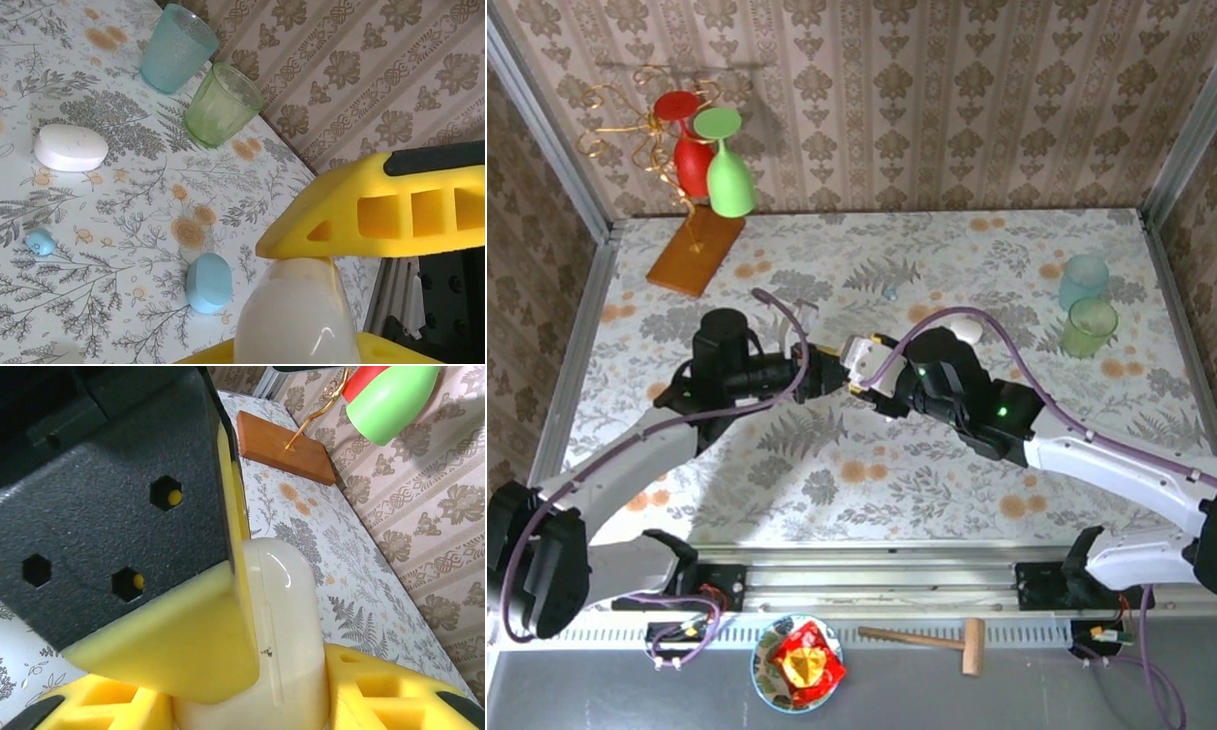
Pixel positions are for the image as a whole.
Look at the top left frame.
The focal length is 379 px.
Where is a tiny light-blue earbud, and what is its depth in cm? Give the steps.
Location: (40, 241)
Edges: (32, 229), (47, 254)
Apparent span = √((47 − 32)² + (254 − 229)²) = 29 px
Physical span ≈ 2.2 cm
Depth = focal length × physical span ÷ apparent span = 379 × 2.2 ÷ 29 = 28.8 cm
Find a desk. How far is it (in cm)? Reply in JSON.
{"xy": [132, 191], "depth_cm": 38.9}
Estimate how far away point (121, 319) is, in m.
0.30
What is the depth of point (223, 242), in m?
0.44
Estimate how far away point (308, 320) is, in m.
0.06
